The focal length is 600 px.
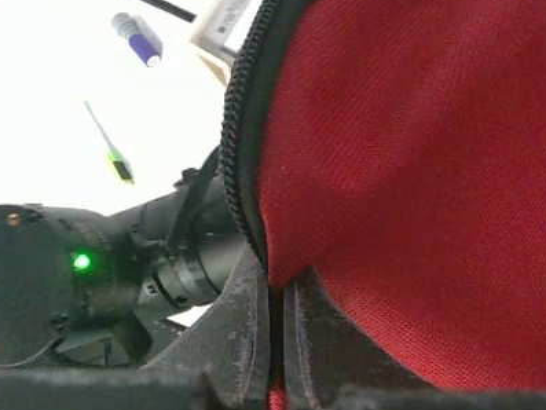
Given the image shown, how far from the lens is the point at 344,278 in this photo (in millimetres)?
138

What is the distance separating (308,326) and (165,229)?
176mm

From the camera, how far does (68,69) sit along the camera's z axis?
58.6 centimetres

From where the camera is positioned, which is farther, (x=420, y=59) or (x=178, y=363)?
(x=420, y=59)

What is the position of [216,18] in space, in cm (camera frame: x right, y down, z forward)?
(-2.7, -8.9, 28.0)

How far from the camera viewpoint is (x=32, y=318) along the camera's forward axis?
8.11 inches

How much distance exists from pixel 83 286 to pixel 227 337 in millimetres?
136

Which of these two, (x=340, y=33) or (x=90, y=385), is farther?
(x=340, y=33)

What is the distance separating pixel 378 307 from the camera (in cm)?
14.3

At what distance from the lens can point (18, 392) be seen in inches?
1.31

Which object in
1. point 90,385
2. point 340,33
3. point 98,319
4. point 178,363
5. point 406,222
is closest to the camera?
point 90,385

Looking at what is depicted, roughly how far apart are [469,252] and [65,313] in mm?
134

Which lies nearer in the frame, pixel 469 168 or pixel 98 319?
pixel 469 168

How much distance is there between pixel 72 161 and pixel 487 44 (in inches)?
20.33

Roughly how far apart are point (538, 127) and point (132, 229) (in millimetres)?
173

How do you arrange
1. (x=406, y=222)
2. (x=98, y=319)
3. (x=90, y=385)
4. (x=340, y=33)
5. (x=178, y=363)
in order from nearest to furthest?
(x=90, y=385) < (x=178, y=363) < (x=340, y=33) < (x=406, y=222) < (x=98, y=319)

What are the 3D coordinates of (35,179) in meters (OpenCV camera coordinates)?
(-0.256, -0.028, 0.641)

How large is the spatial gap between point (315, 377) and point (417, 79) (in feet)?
0.282

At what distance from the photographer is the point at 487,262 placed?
15.5 centimetres

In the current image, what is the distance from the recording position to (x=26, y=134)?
64.5cm

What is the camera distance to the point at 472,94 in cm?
14.7

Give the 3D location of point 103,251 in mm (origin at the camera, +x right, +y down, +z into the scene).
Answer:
(-65, 18, 229)

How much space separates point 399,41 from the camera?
0.133m
